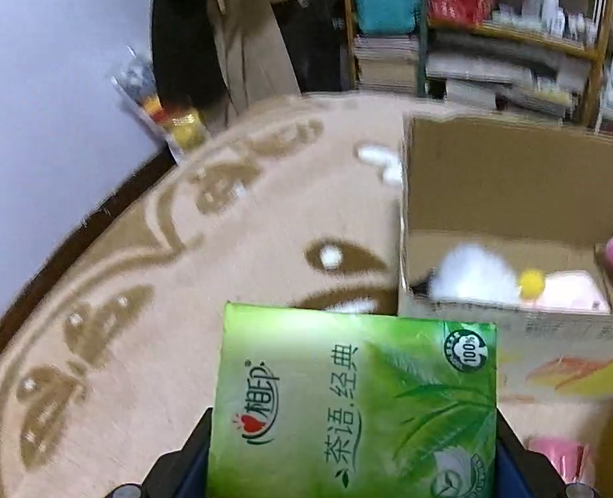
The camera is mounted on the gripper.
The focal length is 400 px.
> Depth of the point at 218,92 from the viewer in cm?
The point at 218,92 sits about 105.0 cm away.
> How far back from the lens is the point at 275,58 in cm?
Approximately 103.0 cm.
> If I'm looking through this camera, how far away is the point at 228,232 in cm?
Close to 34.3 cm.
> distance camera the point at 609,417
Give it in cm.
I'd estimate 18.8 cm.
